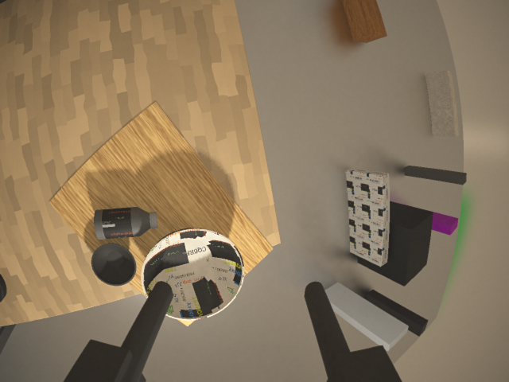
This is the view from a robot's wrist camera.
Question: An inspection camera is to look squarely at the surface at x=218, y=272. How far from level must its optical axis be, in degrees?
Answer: 38°

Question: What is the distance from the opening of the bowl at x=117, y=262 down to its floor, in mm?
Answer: 30 mm

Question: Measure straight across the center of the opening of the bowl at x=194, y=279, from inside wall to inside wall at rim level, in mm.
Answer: 187 mm

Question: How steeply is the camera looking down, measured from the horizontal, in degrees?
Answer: 64°

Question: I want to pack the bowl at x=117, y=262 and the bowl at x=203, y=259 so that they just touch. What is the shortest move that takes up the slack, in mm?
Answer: 23 mm

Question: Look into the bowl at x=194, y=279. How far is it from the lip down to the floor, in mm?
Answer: 74 mm

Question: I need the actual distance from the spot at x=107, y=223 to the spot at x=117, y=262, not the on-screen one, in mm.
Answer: 108 mm

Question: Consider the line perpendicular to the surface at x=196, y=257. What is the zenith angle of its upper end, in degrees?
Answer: 0°

